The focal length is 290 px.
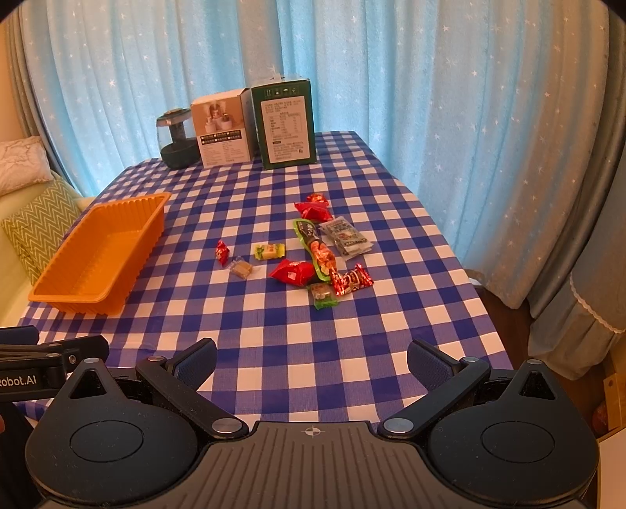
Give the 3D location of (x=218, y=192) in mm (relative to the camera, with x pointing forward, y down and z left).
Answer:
(600, -172, 205)

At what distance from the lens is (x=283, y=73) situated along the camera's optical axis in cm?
75.0

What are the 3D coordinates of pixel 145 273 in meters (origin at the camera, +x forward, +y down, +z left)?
(0.430, 0.004, 0.276)

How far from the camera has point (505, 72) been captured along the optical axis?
0.612m

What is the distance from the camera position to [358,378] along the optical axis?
0.286m

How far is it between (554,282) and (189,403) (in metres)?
1.409

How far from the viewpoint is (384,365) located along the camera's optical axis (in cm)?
29.3

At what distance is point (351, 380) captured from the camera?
11.19 inches

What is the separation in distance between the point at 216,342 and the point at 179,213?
34.1 centimetres

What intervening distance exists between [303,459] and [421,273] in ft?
1.221

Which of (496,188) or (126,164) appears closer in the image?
(496,188)

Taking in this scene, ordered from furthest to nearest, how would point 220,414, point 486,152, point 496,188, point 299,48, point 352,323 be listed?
point 496,188
point 486,152
point 299,48
point 352,323
point 220,414

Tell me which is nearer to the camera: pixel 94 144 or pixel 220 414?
pixel 220 414

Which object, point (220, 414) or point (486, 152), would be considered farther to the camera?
point (486, 152)

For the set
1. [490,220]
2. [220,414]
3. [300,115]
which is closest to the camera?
[220,414]

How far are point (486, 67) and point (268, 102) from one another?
2.248 feet

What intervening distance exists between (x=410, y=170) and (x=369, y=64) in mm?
395

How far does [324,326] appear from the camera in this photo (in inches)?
13.27

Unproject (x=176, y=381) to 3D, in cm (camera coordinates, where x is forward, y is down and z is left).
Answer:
(7.3, 3.1, 3.9)

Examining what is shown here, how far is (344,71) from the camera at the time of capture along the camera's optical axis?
2.376 ft

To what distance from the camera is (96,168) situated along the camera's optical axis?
1138mm

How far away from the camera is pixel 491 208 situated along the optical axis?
39.38 inches

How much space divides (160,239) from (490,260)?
1.314 metres
